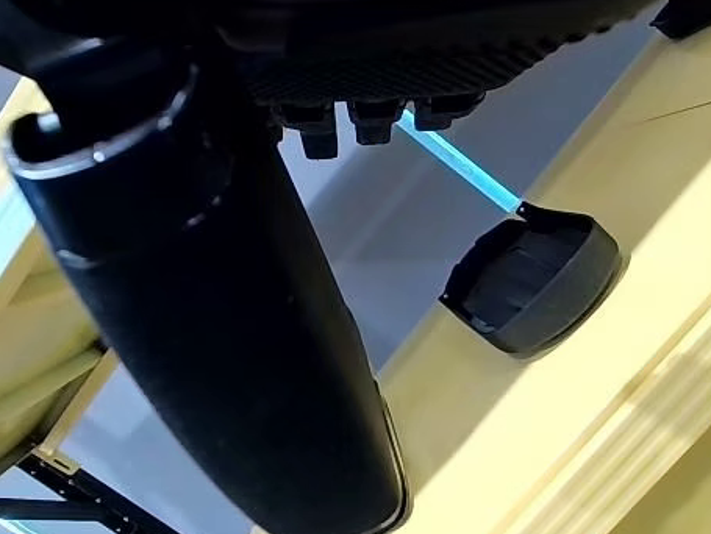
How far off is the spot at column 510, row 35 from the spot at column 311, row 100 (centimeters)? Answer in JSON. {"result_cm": 2.9}
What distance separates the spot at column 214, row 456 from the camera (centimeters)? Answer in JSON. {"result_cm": 7.2}
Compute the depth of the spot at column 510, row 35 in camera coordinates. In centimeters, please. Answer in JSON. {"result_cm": 6.1}
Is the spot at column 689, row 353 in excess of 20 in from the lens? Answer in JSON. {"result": false}
